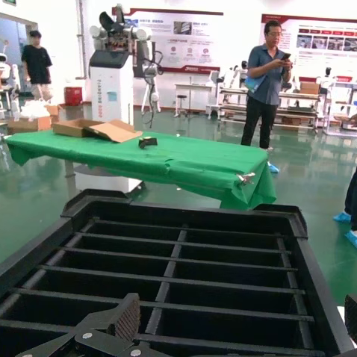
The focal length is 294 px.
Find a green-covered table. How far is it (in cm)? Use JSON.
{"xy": [143, 163], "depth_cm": 116.8}
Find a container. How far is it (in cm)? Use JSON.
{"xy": [180, 260], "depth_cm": 35.7}
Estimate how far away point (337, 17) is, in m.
5.851
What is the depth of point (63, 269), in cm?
32.6
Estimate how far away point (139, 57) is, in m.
2.521
